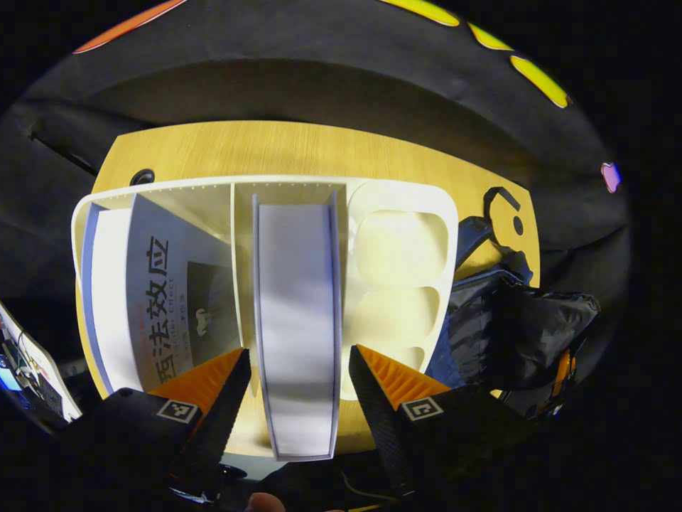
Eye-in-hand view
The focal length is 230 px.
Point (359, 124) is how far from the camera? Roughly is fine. 34 centimeters
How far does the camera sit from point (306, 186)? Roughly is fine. 14 centimeters
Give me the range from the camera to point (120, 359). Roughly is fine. 5 centimeters
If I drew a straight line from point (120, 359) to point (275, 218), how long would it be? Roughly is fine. 10 centimeters
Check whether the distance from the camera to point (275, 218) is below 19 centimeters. yep
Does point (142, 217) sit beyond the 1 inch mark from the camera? yep
